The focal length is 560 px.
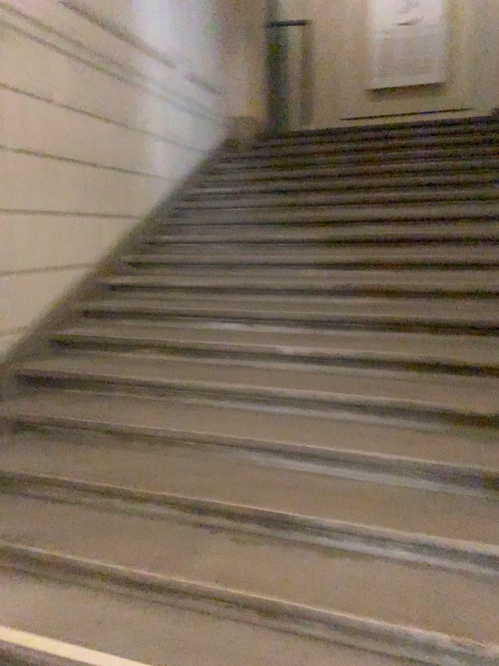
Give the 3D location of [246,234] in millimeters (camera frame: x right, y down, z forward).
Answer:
(-28, -733, 4215)

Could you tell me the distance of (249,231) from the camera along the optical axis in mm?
4246

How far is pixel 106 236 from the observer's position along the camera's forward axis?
4.12 m

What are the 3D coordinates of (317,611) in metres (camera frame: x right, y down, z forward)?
(0.21, 0.88, 1.75)

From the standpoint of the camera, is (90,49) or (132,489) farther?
(90,49)

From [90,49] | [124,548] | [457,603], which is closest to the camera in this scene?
[457,603]

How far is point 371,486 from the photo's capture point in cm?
221

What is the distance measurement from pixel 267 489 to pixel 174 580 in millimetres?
516

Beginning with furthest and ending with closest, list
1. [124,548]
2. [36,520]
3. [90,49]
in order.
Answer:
[90,49], [36,520], [124,548]

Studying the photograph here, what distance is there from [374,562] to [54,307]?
8.18ft

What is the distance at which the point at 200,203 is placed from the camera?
4914 millimetres

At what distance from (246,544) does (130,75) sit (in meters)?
3.75

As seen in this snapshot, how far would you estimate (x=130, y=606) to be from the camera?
77.2 inches

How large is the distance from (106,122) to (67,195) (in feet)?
2.54

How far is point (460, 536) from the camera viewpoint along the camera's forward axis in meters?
1.91

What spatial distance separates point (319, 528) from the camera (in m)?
2.07

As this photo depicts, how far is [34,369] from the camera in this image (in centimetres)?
298

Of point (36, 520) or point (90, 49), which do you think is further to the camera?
point (90, 49)

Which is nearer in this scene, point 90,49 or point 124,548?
point 124,548

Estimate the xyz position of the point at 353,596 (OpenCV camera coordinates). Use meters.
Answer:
(0.33, 0.86, 1.80)

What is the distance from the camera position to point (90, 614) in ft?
6.35

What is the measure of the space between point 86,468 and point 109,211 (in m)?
2.27

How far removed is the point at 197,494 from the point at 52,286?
191 centimetres
